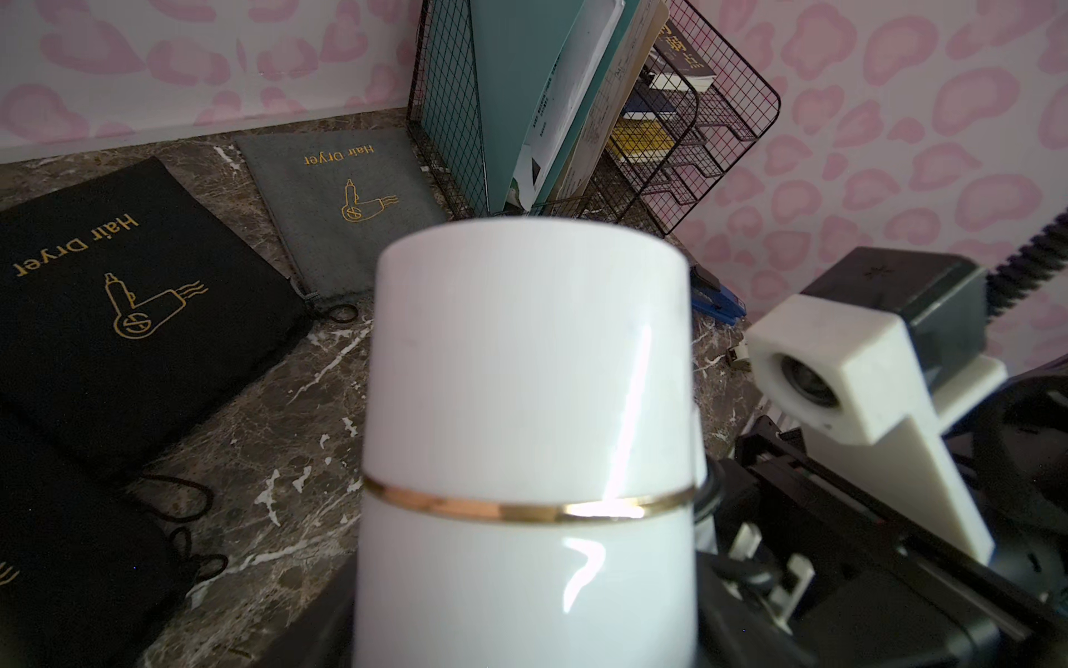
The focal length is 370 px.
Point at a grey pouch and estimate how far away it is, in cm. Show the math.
Pixel: (341, 186)
Edge pixels: (275, 226), (417, 157)
Span in the image = sqrt((417 - 275)**2 + (226 - 157)**2) = 158 px
Actual span ~ 20.5 cm
Distance from the camera = focal length * actual span / span in the image = 370 * 20.5 / 158 = 48.0 cm
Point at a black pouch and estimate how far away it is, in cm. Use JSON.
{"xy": [115, 290], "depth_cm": 33.1}
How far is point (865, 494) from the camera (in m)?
0.126
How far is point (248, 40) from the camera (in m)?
0.442
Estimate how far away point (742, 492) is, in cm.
14.0
